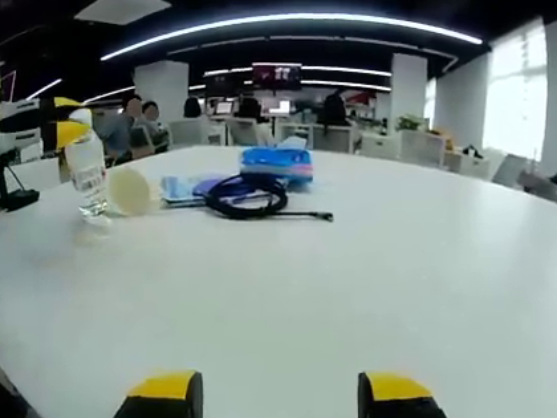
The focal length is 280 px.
Measured point to point, the round worktop at x=382, y=285 and the blue pack at x=275, y=165 are 12.6 in apart.
Measured point to point, the point at x=313, y=65 and the point at x=324, y=386 are 247.1 in apart.
Measured point to point, the point at x=348, y=209 and the point at x=405, y=67 are 249.7 in apart.
Measured point to point, the point at x=130, y=88 and the point at x=122, y=319 are 253.9 in apart.
The z-distance from the camera to the round worktop at x=382, y=285 is 9.4 in.
By my estimate, the point at x=405, y=67 is 205.3 in from the camera.
From the camera's viewpoint, the farther of the blue pack at x=275, y=165 and the point at x=313, y=65 is the point at x=313, y=65.
The point at x=130, y=88 sits 201.6 in from the camera.
